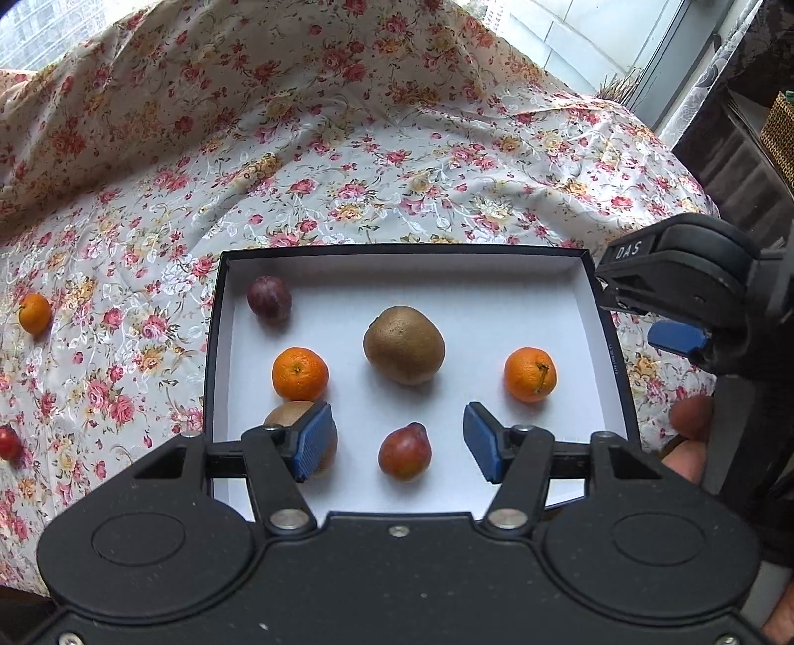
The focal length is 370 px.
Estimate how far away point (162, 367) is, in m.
0.26
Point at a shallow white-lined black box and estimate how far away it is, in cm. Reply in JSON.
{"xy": [585, 297], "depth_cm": 31.3}
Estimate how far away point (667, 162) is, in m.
0.40
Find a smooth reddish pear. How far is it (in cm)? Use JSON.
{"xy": [404, 452], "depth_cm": 23.3}
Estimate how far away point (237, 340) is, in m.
0.28
